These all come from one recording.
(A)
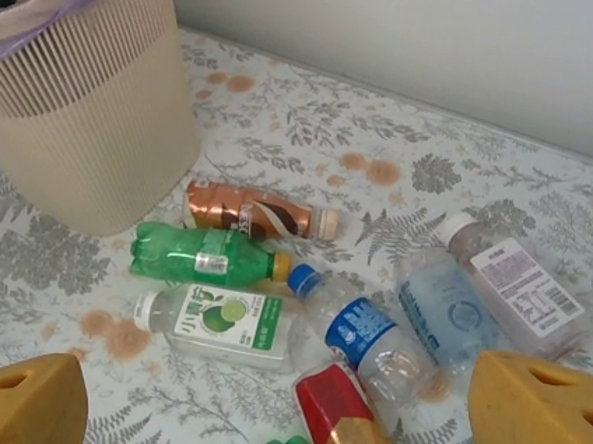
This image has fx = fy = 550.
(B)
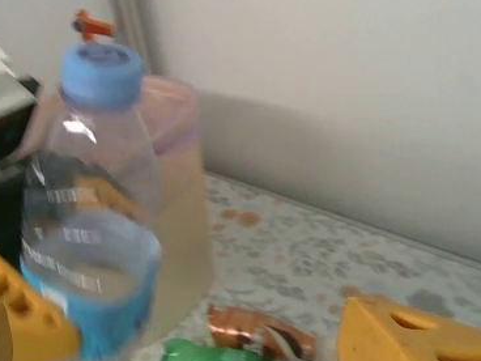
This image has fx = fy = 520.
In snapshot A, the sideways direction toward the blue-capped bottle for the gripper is right.
